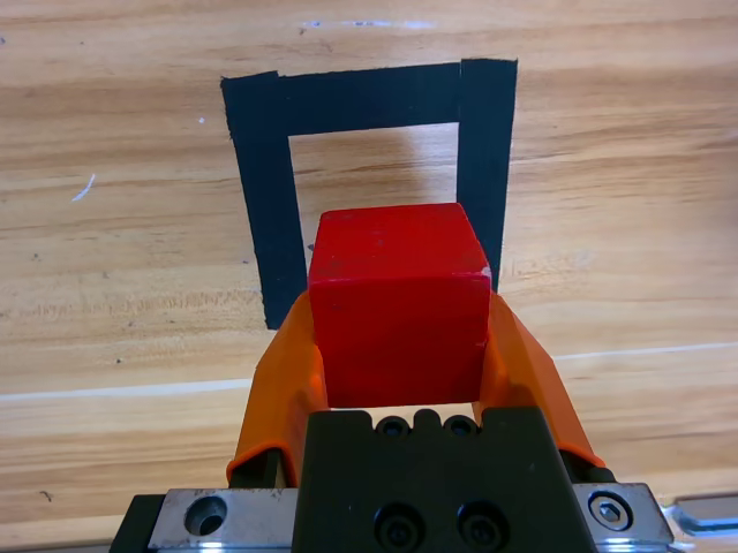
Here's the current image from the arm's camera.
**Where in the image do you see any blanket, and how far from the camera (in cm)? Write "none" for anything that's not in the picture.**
none

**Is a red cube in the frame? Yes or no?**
Yes.

